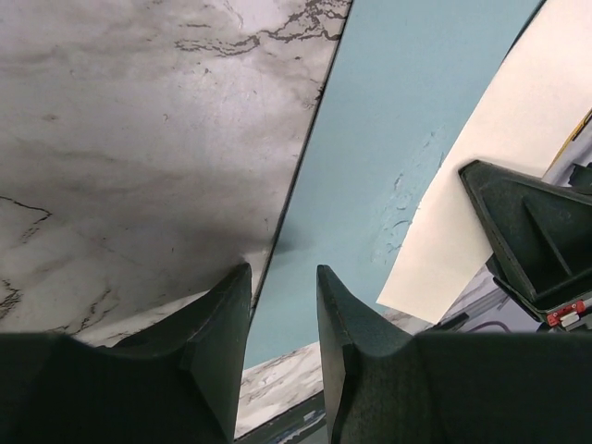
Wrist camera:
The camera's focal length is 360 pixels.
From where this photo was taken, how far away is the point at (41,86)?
Approximately 7.1 centimetres
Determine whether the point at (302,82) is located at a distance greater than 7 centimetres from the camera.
Yes
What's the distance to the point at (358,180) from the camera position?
Approximately 15.4 centimetres
